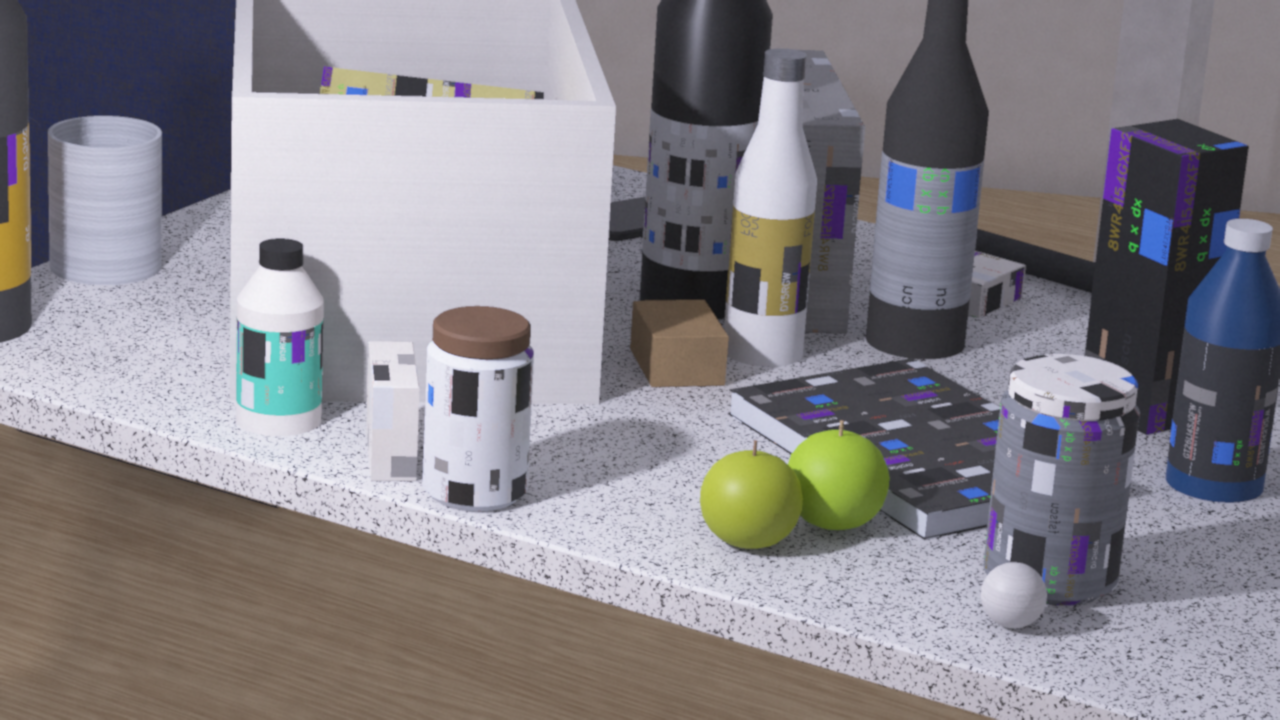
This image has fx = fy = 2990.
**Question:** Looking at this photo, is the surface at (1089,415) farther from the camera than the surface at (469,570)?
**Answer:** no

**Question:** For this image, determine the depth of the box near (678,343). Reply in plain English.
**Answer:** 2.15 meters from the camera.

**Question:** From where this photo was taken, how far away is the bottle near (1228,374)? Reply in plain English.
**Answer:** Estimated at 1.99 meters.

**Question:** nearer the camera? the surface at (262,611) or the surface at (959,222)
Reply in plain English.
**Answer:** Going with the surface at (959,222).

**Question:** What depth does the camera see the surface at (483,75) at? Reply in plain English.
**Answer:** The camera is 2.41 meters from the surface at (483,75).

